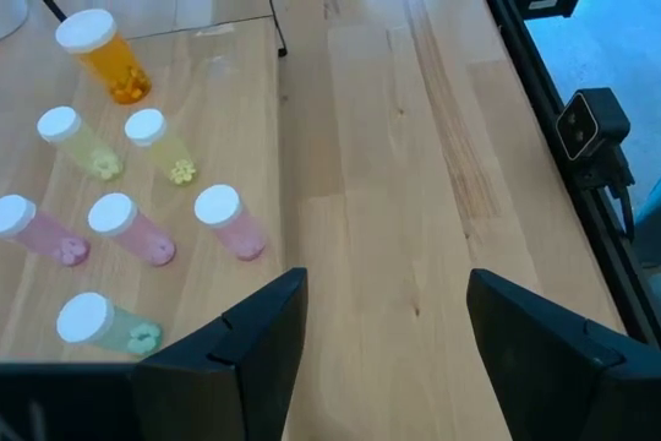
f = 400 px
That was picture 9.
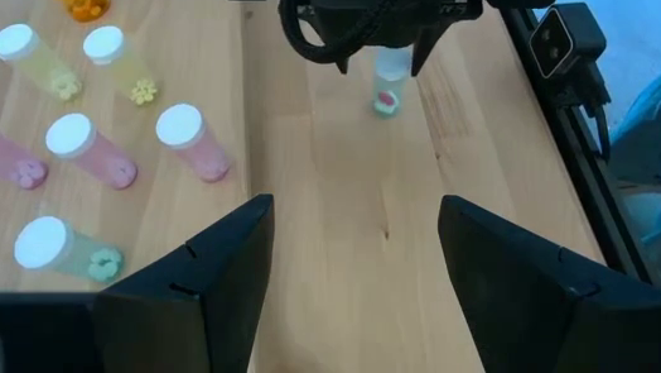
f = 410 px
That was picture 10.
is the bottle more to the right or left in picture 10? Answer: left
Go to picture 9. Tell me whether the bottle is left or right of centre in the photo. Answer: left
